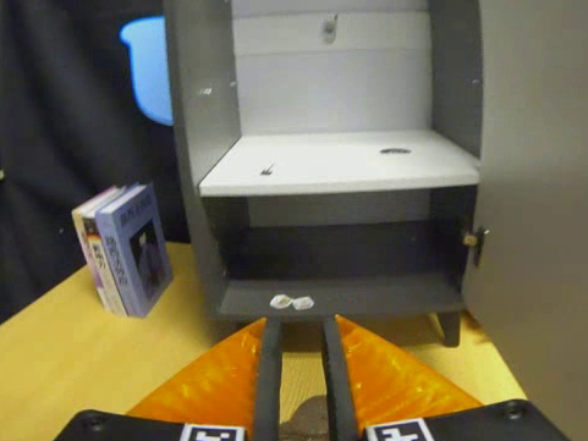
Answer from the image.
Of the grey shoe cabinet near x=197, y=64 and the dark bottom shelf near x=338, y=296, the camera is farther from the dark bottom shelf.
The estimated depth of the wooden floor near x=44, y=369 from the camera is 52 cm.
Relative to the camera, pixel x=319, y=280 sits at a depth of 58 cm.
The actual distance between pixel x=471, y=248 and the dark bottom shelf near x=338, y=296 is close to 19 cm.
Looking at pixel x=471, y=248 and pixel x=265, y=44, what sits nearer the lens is pixel x=471, y=248.
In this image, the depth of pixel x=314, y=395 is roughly 50 cm.
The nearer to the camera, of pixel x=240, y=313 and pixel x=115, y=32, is pixel x=240, y=313.
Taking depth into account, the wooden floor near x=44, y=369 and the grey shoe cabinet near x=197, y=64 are 59 cm apart.
